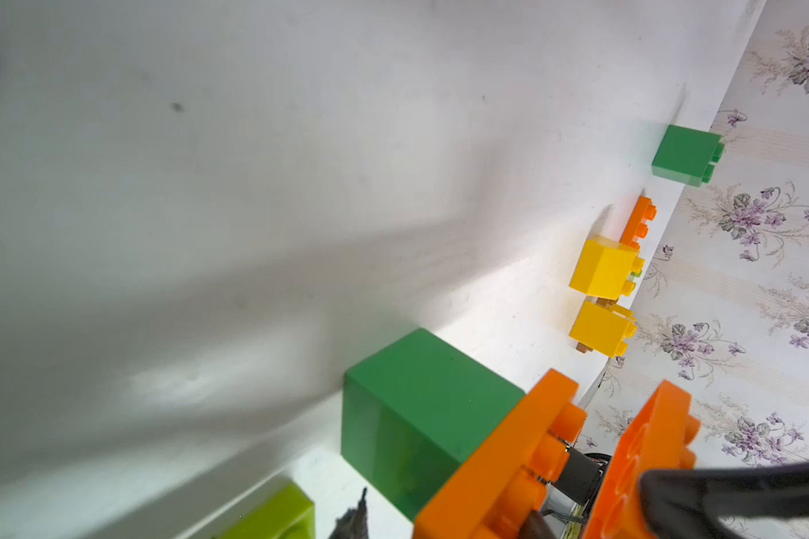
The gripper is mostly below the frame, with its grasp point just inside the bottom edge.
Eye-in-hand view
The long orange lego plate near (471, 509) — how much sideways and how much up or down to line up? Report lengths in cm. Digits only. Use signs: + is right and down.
0.6, -2.0
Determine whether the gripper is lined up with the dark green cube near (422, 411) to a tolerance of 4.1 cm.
yes
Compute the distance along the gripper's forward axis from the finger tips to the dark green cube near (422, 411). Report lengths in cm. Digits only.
1.3
